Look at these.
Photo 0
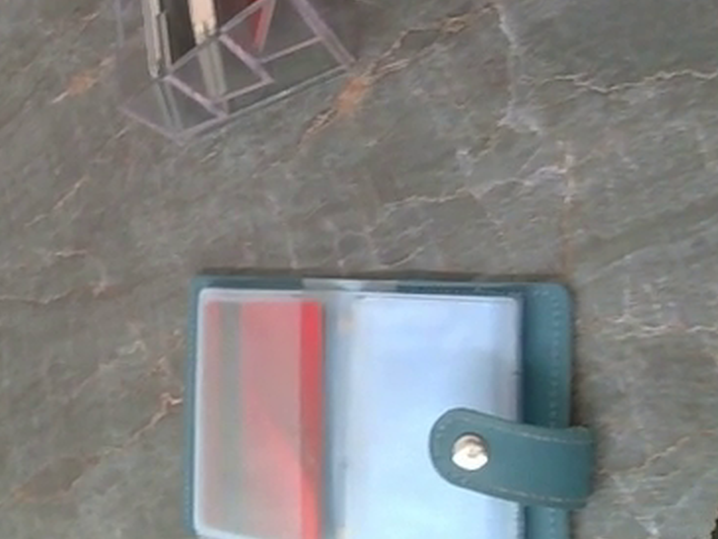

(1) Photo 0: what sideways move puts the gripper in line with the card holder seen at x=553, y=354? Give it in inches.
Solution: right by 2.6
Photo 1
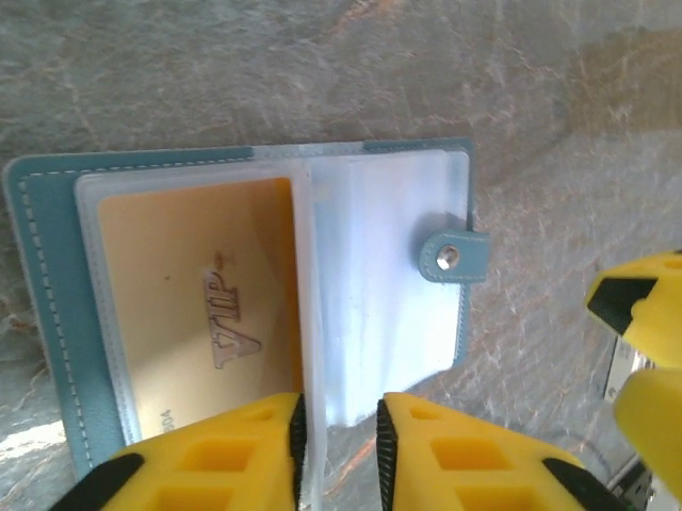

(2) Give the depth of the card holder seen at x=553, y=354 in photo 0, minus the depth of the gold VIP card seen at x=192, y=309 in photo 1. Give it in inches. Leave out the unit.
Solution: 4.4
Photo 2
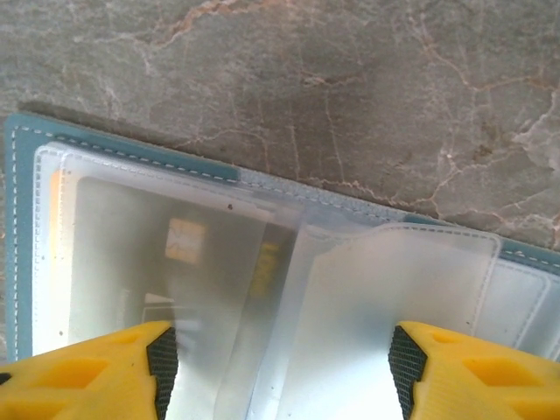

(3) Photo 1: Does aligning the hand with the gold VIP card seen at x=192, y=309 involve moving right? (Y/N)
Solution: N.
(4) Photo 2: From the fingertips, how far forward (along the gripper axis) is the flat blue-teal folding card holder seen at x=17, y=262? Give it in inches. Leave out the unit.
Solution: 0.3
